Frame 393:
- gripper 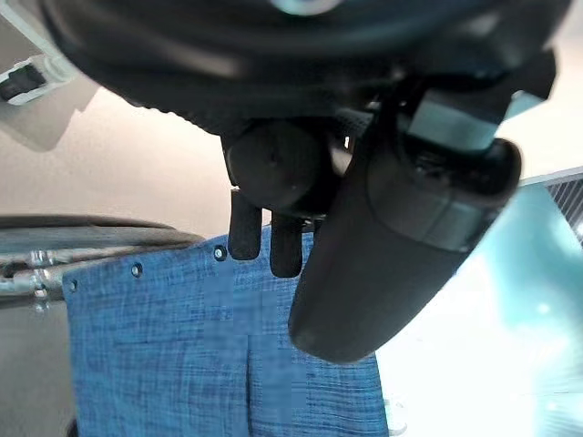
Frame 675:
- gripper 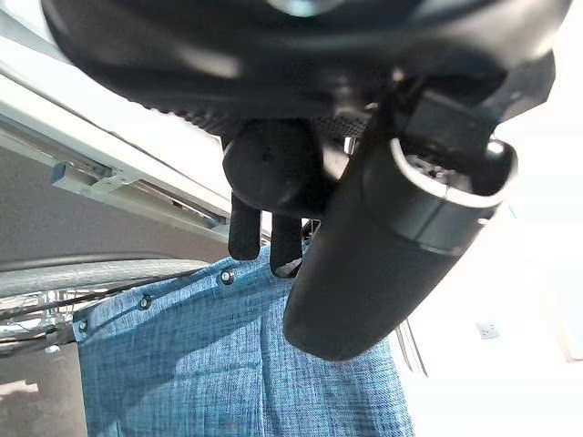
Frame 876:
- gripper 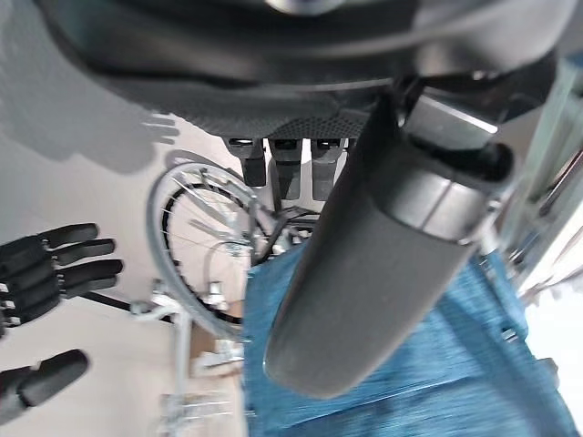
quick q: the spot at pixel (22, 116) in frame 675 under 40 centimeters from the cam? yes
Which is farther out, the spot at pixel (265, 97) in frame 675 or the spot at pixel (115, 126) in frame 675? It would be the spot at pixel (115, 126) in frame 675.
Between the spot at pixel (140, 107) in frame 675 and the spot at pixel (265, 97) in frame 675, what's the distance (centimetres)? Close to 28.3 centimeters.
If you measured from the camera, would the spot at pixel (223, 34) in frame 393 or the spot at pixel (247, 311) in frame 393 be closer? That would be the spot at pixel (223, 34) in frame 393.
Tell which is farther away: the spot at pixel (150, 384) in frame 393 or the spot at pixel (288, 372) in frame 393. My answer is the spot at pixel (150, 384) in frame 393.
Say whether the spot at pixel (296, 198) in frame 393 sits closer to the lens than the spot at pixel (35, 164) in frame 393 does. yes
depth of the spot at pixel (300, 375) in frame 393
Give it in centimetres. Roughly 20.6 centimeters from the viewpoint.
